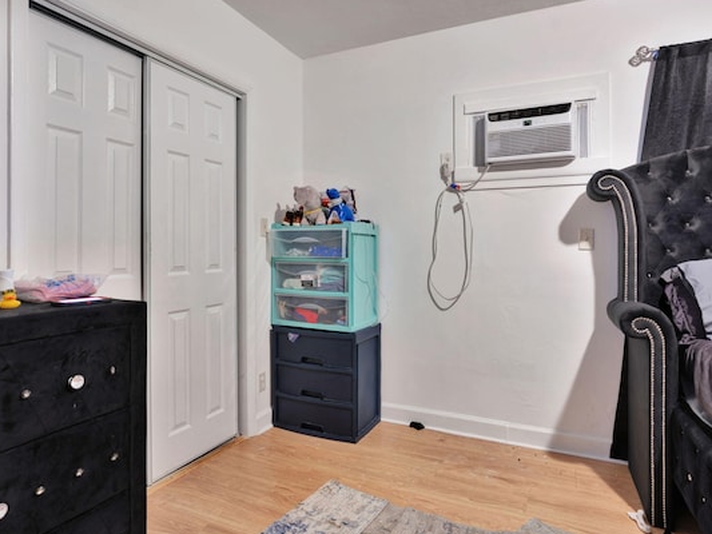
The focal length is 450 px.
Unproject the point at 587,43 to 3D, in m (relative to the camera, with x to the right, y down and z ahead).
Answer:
(1.21, -1.18, 2.35)

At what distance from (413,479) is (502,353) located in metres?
0.89

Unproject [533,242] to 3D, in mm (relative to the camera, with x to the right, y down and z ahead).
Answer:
(984, -138, 2487)

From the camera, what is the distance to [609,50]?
7.57 feet

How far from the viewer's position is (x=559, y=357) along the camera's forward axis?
2442mm

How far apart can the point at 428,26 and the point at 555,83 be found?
80 centimetres

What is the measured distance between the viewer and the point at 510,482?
6.84 feet

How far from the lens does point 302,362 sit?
2670 millimetres

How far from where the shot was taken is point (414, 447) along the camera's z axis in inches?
96.5

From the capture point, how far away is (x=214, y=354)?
2403mm

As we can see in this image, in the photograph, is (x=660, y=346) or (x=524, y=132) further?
(x=524, y=132)

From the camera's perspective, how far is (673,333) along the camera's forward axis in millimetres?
1637

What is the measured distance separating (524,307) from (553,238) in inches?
16.3

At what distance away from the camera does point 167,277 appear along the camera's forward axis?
82.9 inches

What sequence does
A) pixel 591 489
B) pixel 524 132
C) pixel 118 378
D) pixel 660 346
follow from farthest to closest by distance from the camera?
pixel 524 132
pixel 591 489
pixel 660 346
pixel 118 378

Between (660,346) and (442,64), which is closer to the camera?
(660,346)

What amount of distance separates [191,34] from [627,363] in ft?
8.85

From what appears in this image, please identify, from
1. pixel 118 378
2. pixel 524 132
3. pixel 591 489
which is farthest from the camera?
pixel 524 132

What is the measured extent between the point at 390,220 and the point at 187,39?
4.84ft

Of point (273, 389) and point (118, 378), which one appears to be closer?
point (118, 378)

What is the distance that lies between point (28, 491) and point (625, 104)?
2817mm

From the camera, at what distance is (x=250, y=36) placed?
2554 mm

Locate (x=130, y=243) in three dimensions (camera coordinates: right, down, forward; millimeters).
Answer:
(-1003, -104, 1965)
